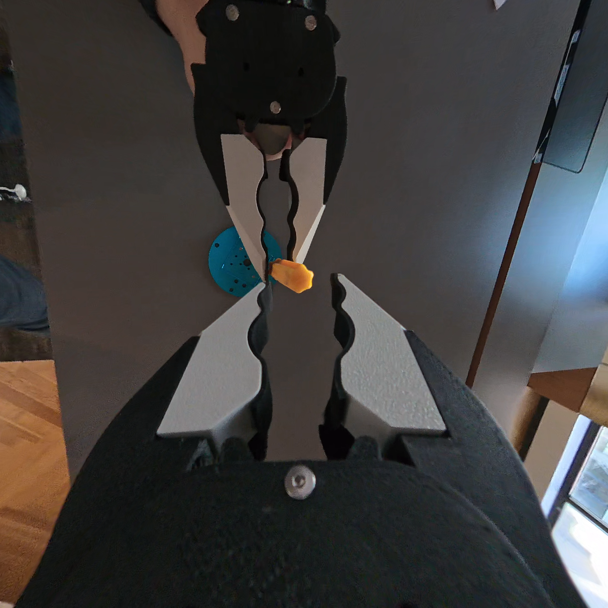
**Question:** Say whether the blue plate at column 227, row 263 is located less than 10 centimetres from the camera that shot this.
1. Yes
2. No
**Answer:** 2.

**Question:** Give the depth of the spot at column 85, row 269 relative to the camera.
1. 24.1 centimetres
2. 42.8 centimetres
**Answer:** 1.

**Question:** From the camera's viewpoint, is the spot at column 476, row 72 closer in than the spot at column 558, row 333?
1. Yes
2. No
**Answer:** 1.

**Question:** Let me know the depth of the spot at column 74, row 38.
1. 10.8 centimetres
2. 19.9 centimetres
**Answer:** 2.

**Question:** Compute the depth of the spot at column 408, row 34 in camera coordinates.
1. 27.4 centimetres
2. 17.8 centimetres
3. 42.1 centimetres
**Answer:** 1.

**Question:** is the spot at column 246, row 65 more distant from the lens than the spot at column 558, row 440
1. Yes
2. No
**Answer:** 2.

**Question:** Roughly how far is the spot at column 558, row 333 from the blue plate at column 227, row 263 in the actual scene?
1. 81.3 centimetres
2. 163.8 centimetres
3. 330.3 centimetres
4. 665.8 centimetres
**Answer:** 2.

